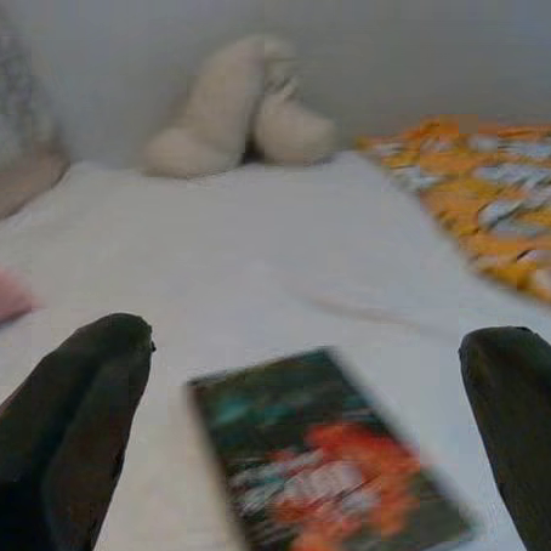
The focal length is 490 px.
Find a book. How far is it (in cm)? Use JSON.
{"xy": [325, 471], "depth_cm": 35.6}
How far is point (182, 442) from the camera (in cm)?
39.5
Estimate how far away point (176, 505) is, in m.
0.346
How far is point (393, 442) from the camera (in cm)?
37.7
